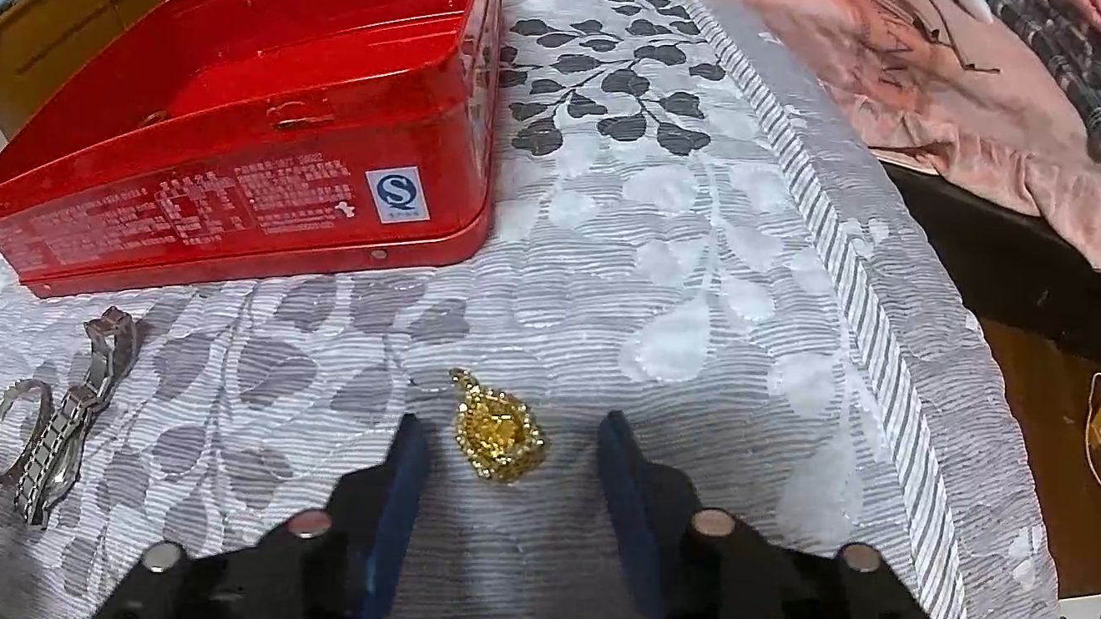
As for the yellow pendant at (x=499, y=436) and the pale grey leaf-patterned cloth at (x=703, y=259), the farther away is the pale grey leaf-patterned cloth.
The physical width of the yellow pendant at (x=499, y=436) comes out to 2 cm.
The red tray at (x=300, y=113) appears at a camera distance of 12 cm.
